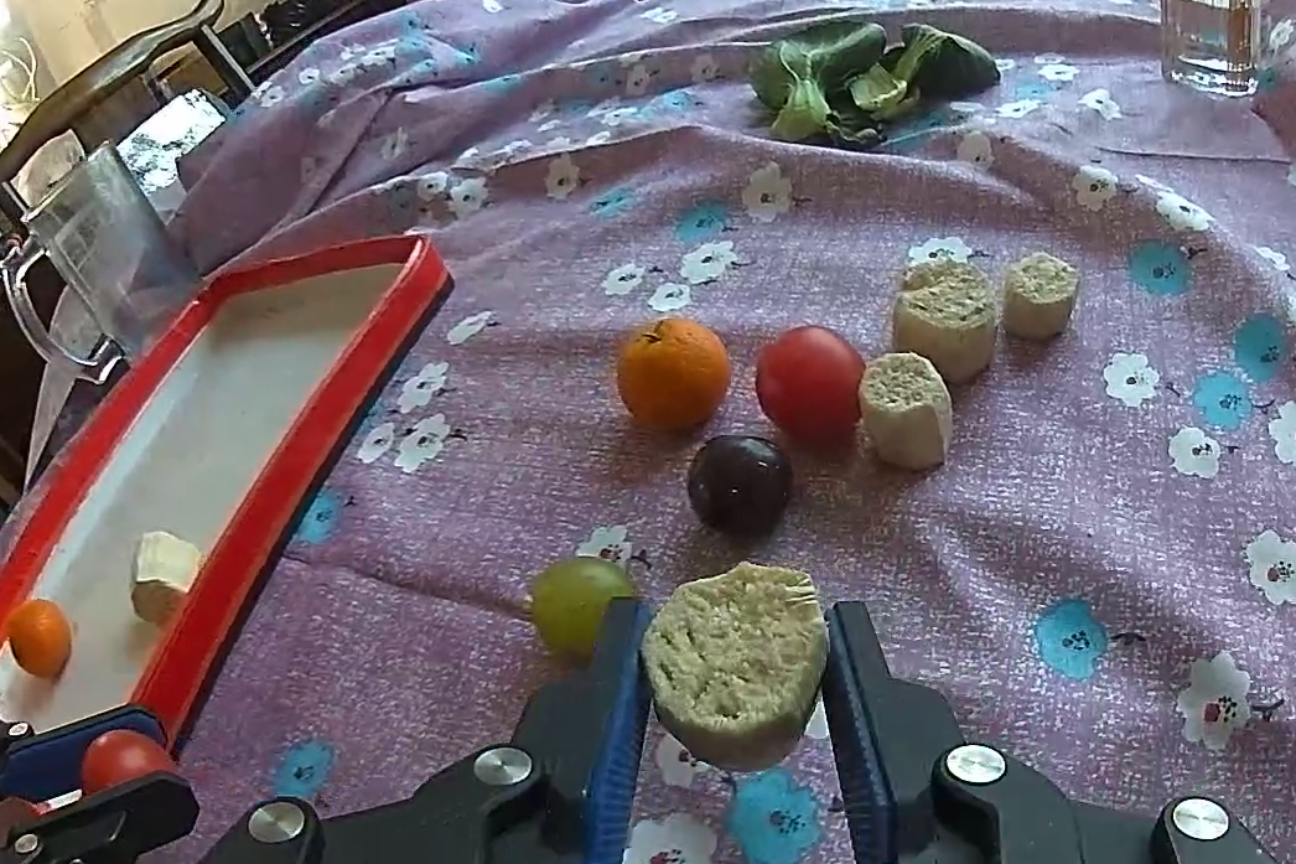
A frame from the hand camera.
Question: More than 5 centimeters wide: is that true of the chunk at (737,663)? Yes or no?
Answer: no

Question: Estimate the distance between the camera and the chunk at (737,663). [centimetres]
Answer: 10.3 centimeters

